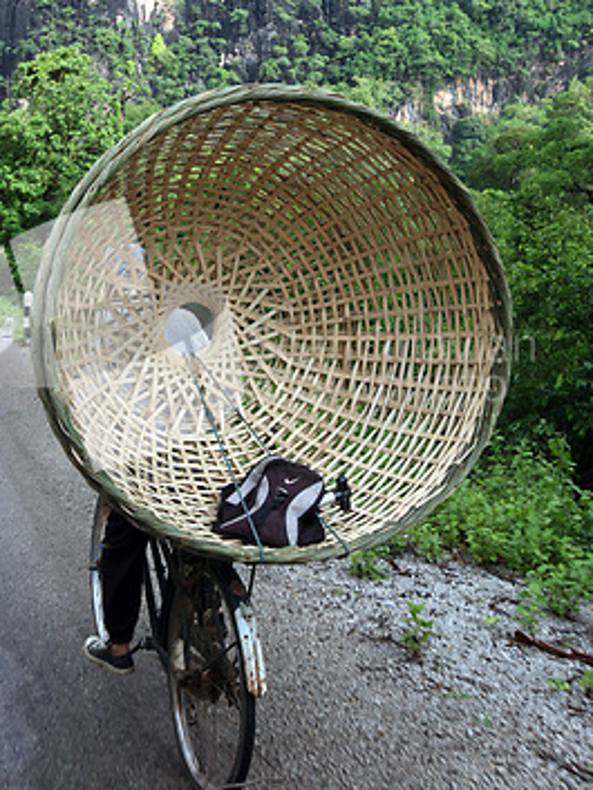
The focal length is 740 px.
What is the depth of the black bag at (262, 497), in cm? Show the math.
Edges: (213, 523), (322, 523)
Real span ≈ 30.6 cm
Span in the image = 322 − 213 = 109 px
Distance = focal length × real span ÷ span in the image = 740 × 30.6 ÷ 109 = 207.7 cm
